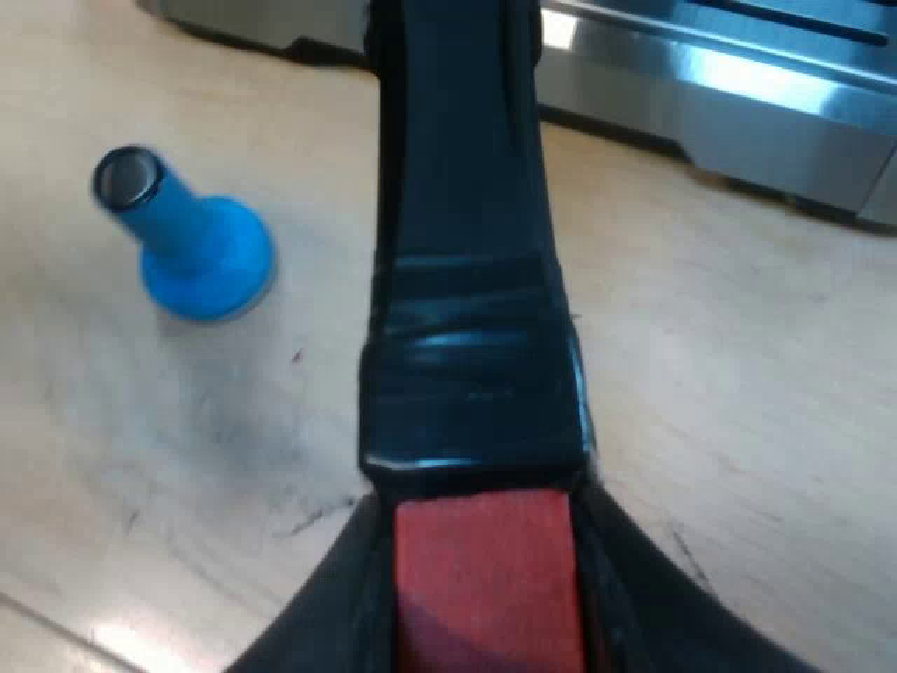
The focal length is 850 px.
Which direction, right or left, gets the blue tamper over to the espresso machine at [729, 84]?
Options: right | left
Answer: right
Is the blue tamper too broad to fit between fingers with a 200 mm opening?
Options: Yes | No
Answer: No
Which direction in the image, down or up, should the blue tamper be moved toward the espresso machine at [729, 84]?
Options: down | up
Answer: up
